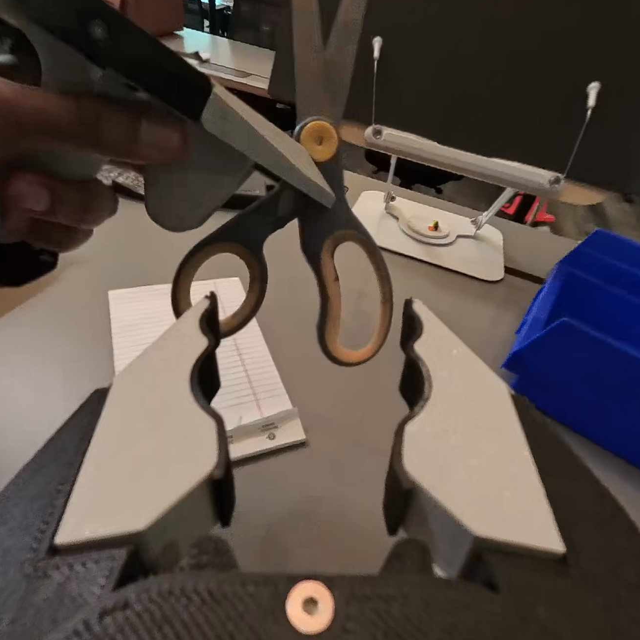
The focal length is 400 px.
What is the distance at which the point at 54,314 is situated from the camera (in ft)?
1.154

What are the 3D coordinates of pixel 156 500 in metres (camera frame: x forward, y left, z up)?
(0.065, 0.027, -0.030)

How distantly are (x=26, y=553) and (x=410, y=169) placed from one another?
2146 millimetres

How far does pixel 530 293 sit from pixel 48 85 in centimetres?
52.6

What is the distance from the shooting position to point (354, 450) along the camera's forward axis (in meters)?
0.303

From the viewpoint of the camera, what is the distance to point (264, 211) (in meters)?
0.184

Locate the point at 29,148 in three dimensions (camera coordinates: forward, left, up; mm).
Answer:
(145, 106, 62)

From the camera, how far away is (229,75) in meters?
1.765

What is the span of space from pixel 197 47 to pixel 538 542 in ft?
8.306

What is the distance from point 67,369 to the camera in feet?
1.025

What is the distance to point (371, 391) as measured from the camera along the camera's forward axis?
1.150 feet

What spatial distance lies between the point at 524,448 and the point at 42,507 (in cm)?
8.6

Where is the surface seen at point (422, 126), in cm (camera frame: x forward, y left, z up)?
(43.5, -11.0, 20.7)

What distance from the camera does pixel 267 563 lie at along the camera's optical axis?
23.5 cm

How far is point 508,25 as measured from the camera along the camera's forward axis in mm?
401

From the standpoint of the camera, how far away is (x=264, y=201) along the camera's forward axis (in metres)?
0.183
